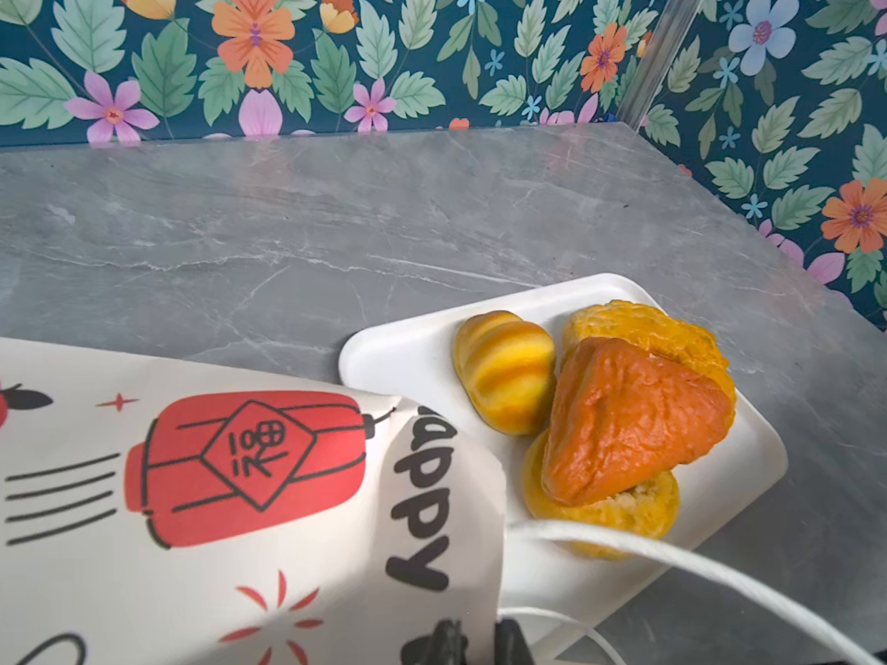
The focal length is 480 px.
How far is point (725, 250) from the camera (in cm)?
59.8
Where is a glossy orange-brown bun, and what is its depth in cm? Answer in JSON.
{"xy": [637, 415], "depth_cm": 26.1}
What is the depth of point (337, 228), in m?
0.411
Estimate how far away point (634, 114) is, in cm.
79.1
